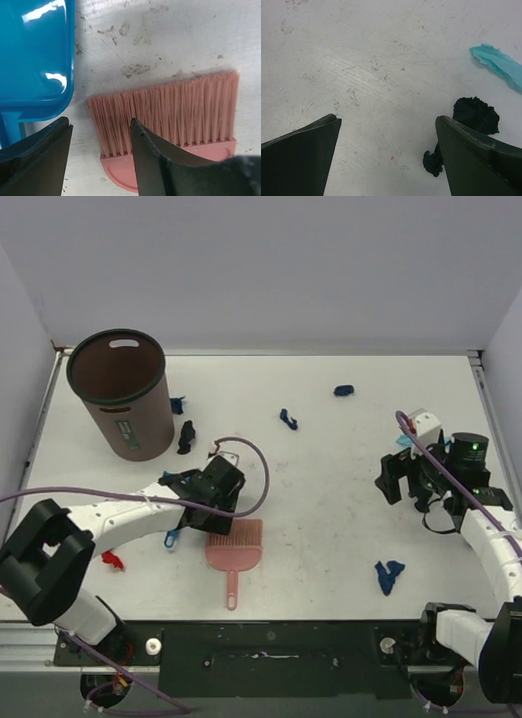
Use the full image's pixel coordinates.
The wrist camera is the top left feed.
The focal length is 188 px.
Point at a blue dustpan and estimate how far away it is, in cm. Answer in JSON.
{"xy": [1, 49], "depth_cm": 15.2}
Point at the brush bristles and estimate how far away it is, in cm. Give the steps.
Pixel: (169, 110)
Endpoints: (96, 129), (235, 104)
Size in the image = √((235 − 96)² + (129 − 104)²) = 141 px
Actual size ≈ 11.8 cm
Depth = focal length × actual size / size in the image = 188 × 11.8 / 141 = 15.7 cm
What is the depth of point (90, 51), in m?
0.15
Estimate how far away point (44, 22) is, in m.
0.14
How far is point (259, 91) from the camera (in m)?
0.15
